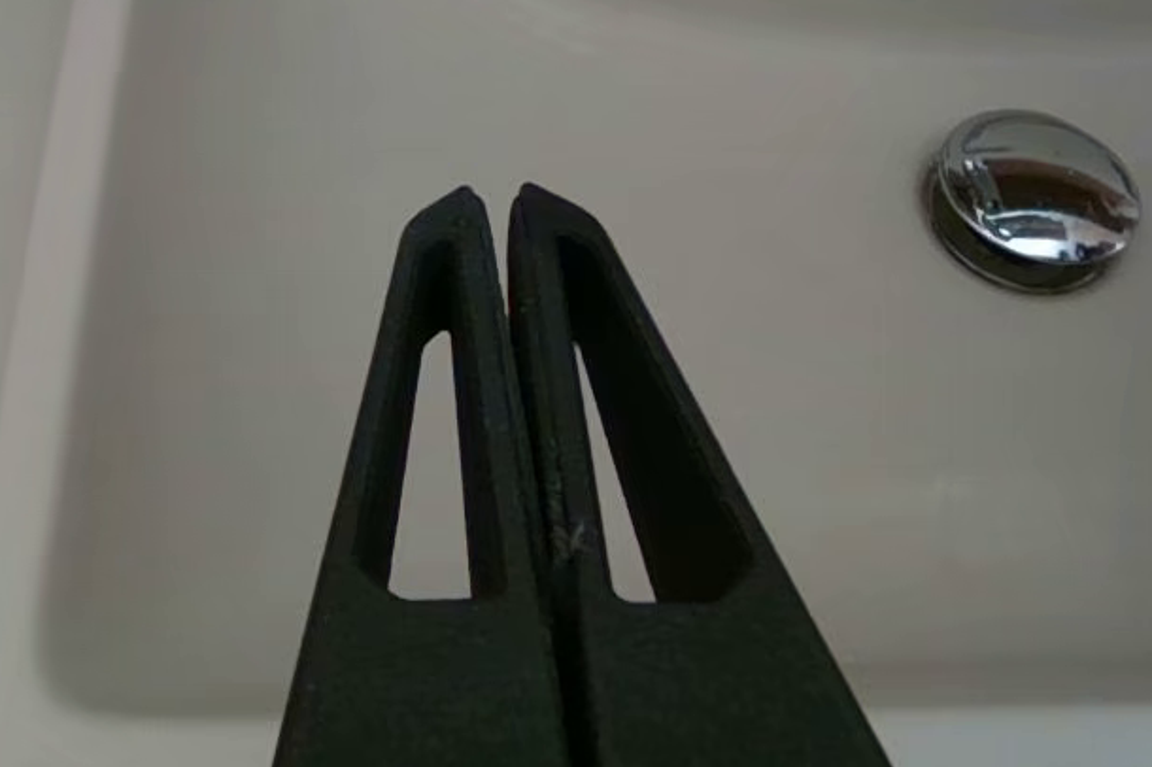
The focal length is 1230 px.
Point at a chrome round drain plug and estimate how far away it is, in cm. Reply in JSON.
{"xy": [1030, 189], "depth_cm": 43.4}
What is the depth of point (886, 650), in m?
0.36
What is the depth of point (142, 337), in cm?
28.3
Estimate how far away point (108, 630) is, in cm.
25.1
